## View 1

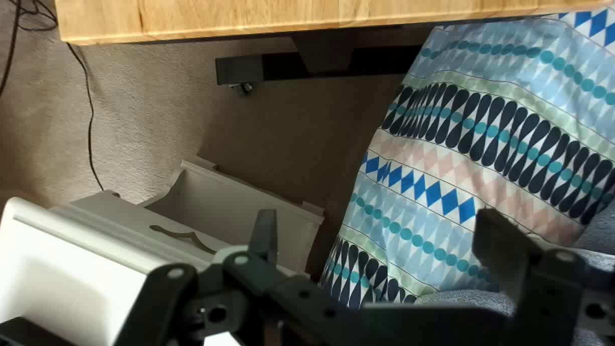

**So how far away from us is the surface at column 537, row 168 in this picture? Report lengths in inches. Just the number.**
20.6

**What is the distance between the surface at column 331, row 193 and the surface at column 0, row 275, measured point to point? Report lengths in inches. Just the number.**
32.1

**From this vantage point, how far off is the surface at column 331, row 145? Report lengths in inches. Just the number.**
44.9

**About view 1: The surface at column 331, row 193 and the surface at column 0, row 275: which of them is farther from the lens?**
surface at column 331, row 193

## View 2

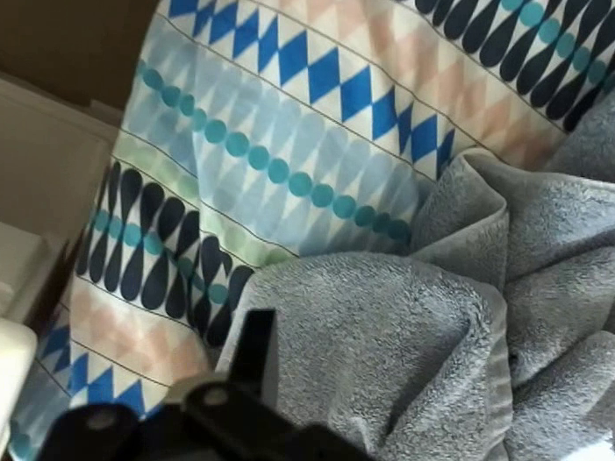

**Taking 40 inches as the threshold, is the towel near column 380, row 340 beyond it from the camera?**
No.

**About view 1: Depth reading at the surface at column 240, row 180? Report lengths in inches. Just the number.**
46.3

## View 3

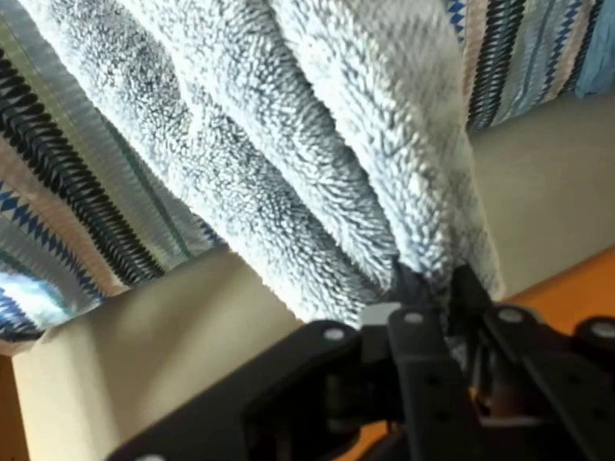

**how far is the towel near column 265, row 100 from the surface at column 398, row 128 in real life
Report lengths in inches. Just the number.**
2.1

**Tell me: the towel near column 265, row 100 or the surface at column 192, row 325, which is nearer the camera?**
towel near column 265, row 100

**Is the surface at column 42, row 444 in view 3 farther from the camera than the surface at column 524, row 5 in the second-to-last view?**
Yes.

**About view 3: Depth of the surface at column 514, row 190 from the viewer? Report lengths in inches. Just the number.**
60.2

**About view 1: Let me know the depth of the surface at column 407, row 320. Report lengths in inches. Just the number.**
3.6

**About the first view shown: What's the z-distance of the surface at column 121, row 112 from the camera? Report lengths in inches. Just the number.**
46.6

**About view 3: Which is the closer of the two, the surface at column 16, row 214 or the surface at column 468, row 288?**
surface at column 468, row 288

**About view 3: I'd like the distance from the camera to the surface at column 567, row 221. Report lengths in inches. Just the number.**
57.9

